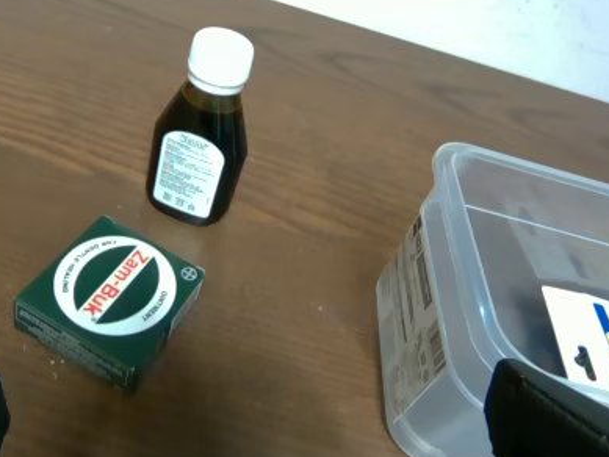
In a horizontally flipped, selfie-style version of this photo, is the dark green Bayer box at (102,307) on the right or left?

right

Splitting the image down the middle and listing items per half, on which half's list, right or left, does the dark green Bayer box at (102,307) not appear?

right

